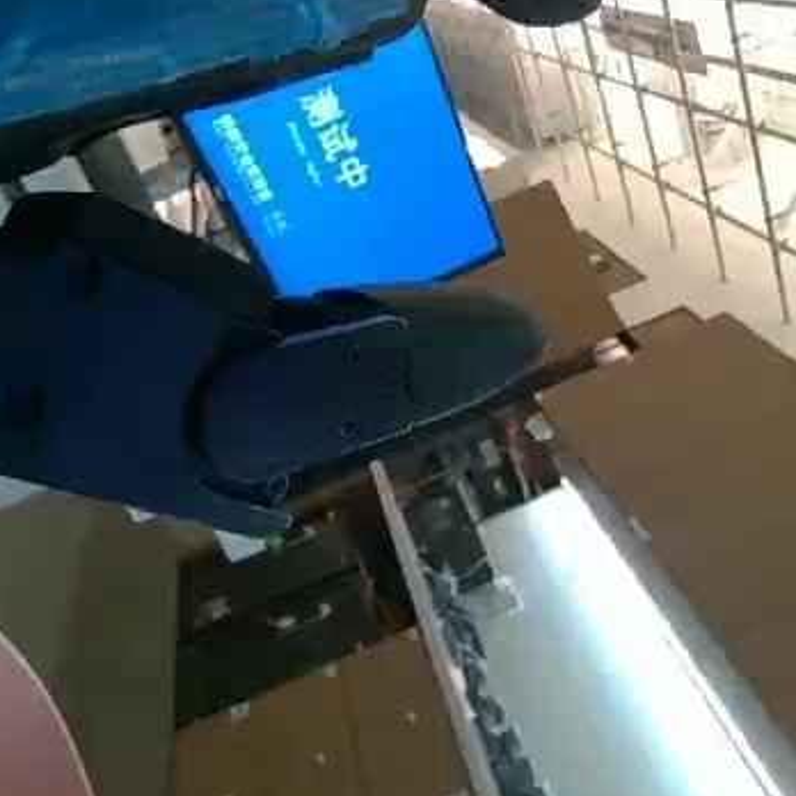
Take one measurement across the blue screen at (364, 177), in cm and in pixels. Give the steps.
Physical size: about 34.9 cm
Edge pixels: (242, 225), (463, 139)
Apparent size = sqrt((463 - 242)^2 + (225 - 139)^2) = 237 px
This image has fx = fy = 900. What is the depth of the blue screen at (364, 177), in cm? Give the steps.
Depth = focal length * physical size / apparent size = 900 * 34.9 / 237 = 132.5 cm
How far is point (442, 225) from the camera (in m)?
1.378
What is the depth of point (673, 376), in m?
3.444
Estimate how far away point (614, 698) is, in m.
2.783
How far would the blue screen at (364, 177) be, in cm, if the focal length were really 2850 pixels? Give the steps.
Depth = focal length * physical size / apparent size = 2850 * 34.9 / 237 = 419.7 cm
